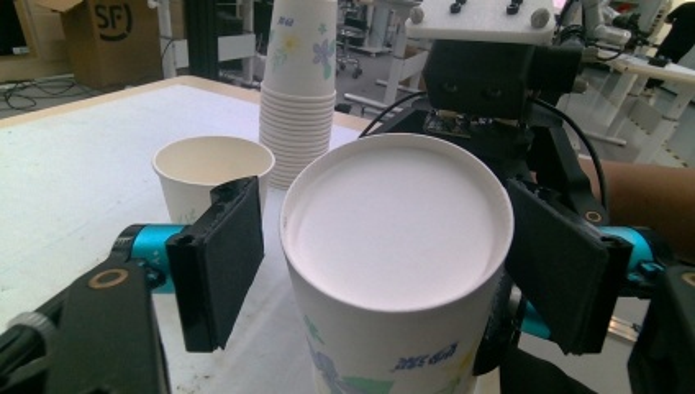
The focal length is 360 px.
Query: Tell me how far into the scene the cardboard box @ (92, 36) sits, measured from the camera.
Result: 2.00 metres
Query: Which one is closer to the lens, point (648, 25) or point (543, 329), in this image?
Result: point (543, 329)
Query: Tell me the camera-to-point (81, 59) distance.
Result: 2.12 metres
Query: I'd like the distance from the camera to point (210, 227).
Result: 0.08 metres
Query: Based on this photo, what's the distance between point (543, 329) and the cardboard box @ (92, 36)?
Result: 2.61 metres
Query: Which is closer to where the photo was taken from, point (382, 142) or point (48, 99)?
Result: point (382, 142)
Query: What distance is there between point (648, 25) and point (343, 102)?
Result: 2.00 metres
